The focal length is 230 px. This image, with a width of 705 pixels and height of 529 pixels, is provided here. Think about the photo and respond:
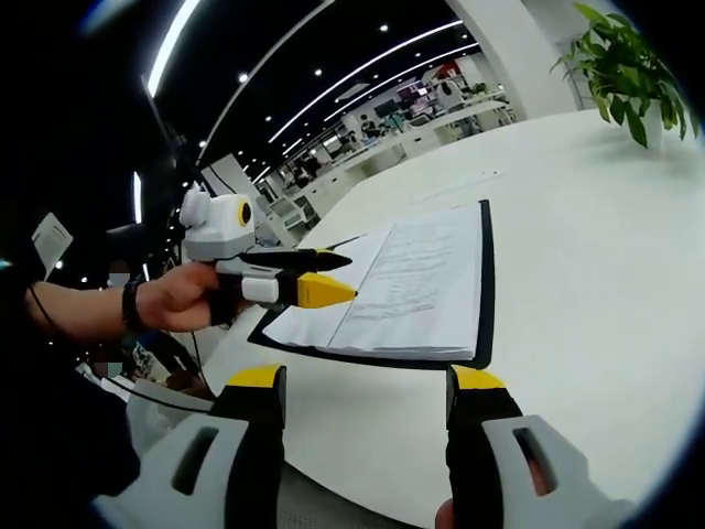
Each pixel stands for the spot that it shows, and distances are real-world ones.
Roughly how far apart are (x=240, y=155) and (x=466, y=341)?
609.4cm

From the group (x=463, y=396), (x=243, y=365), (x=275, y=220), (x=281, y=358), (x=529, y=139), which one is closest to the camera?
(x=463, y=396)

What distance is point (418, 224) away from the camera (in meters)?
0.424

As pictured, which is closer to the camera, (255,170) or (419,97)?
(419,97)

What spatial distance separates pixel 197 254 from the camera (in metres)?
0.194

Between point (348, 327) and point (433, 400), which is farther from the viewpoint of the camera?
point (348, 327)

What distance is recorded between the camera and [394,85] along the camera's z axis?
182.00 inches

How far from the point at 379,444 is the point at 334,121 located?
246.26 inches

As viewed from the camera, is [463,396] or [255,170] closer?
[463,396]

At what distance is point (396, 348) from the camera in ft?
0.738

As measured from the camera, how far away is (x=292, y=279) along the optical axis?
0.191m

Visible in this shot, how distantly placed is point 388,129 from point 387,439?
18.885 feet

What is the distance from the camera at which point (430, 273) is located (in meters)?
0.295

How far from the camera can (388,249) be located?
41.1cm

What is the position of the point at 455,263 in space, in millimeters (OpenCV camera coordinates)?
(120, -8, 279)

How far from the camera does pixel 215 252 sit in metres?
0.195

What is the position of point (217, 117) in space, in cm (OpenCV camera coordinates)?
(-233.9, -249.0, 265.3)

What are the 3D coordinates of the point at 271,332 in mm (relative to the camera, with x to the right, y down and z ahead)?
(-172, 120, 414)

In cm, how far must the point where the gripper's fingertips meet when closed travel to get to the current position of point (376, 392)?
10.7

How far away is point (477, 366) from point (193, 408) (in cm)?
41.9

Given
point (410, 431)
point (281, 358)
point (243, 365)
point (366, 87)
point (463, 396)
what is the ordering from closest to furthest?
1. point (463, 396)
2. point (410, 431)
3. point (281, 358)
4. point (243, 365)
5. point (366, 87)

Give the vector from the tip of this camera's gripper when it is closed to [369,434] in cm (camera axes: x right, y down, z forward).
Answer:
(0.4, 8.9, 5.0)

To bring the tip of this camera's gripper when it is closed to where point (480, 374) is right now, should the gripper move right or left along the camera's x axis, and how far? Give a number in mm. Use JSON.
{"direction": "right", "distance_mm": 48}

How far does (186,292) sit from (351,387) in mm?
204

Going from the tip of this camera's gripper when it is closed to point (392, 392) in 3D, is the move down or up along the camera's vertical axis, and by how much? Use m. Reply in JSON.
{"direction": "down", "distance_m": 0.057}

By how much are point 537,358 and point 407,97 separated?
17.776 ft

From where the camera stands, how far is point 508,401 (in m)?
0.061
